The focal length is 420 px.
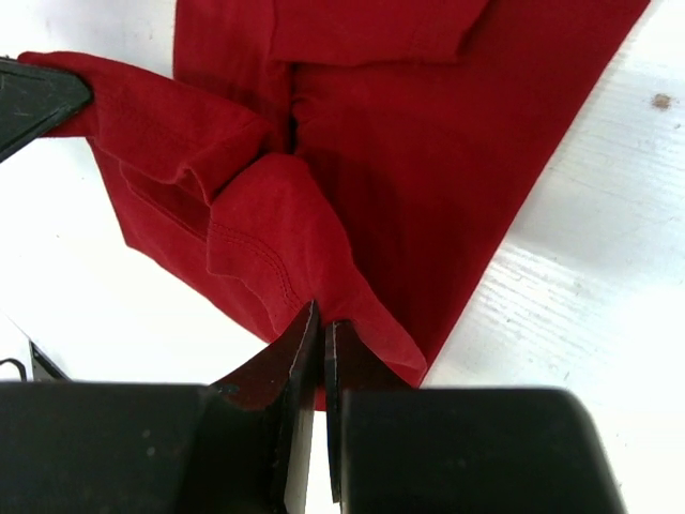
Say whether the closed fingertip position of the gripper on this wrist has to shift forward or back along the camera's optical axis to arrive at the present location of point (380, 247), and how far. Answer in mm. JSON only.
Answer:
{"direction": "forward", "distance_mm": 86}

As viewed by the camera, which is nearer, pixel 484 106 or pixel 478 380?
pixel 484 106

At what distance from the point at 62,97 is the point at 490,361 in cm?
25.2

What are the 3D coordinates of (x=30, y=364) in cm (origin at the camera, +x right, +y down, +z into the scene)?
(-45.4, 14.7, 60.2)

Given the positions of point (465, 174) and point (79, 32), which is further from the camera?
point (79, 32)

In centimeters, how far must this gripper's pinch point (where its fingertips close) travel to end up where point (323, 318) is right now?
2.4

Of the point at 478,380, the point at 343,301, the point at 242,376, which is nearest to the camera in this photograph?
the point at 242,376

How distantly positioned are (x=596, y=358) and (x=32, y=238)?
0.578m

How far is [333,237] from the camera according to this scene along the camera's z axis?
0.152 meters

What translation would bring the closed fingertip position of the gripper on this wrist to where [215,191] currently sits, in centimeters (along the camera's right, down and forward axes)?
(-4.9, -4.8, 3.4)

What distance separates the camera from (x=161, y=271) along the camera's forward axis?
369 mm

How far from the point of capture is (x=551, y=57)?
0.167 meters

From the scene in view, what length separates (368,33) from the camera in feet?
0.637

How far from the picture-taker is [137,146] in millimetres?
199

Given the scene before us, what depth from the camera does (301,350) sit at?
9.6 cm

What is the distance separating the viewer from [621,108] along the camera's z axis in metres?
0.166

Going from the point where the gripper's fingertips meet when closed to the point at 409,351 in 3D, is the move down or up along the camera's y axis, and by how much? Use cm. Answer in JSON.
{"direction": "down", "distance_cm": 2.4}

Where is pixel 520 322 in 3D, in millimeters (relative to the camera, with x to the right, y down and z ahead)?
(90, 30, 212)

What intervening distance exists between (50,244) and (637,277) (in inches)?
21.51

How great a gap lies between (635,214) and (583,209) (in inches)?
0.76

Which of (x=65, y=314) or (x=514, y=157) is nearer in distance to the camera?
(x=514, y=157)

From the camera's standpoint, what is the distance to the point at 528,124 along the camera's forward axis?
180 millimetres

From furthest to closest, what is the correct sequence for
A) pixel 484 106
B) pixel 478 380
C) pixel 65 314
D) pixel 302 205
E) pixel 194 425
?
pixel 65 314 > pixel 478 380 > pixel 484 106 > pixel 302 205 > pixel 194 425

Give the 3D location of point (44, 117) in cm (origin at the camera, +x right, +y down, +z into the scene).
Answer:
(-14.0, -6.9, 19.5)

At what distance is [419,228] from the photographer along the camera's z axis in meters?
0.222

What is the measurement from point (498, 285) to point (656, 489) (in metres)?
0.122

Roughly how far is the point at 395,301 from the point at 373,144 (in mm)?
88
